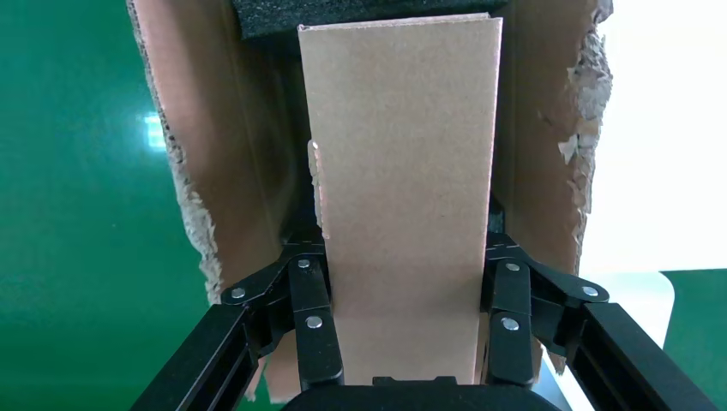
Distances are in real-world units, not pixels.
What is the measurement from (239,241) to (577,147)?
278 millimetres

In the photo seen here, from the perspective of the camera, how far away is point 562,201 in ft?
0.889

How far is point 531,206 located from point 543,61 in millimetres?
122

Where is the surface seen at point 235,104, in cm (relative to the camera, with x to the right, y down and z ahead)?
(-12.9, -10.6, 37.3)

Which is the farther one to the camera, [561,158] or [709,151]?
[709,151]

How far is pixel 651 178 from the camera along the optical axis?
392 millimetres

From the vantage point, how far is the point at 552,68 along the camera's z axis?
0.905ft

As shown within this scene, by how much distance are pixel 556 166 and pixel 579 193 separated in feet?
0.115

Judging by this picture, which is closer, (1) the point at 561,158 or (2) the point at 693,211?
(1) the point at 561,158

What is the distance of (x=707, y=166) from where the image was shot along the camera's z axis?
0.383 metres

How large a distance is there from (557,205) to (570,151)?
47 millimetres

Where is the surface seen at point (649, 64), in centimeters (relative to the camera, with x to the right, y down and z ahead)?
(27.6, -14.1, 35.8)

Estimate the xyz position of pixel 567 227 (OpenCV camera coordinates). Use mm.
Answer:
(147, 13, 270)

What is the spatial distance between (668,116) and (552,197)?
0.199m

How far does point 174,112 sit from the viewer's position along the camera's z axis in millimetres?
262

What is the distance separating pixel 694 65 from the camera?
0.355m

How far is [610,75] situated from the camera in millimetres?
233

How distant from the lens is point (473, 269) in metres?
0.130

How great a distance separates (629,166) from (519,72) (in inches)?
6.57

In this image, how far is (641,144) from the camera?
1.252 ft
